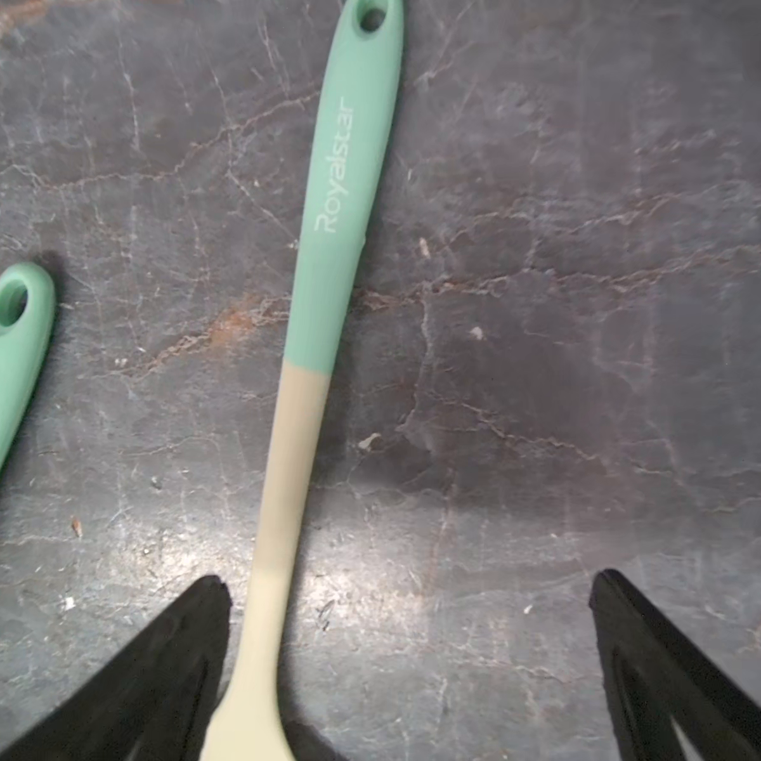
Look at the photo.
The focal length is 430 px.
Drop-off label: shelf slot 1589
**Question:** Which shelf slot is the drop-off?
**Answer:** The drop-off is shelf slot 1589.

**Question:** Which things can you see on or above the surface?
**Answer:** Two utensils, partly visible, and gripper fingers

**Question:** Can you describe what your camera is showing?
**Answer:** A long two-tone kitchen utensil and part of another green handle lie on a dark, veined surface, with two black gripper fingers at the bottom.

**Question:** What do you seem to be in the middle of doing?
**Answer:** Possibly picking up a kitchen utensil

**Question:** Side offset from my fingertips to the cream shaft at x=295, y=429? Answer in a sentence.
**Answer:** The sideways correction needed to align the end effector with the cream shaft at x=295, y=429 is 1.3 inches left.

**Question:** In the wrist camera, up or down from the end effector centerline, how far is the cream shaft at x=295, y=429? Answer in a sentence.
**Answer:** The gripper's vertical error to the cream shaft at x=295, y=429, expressed in its own frame, is 0.7 inches up.

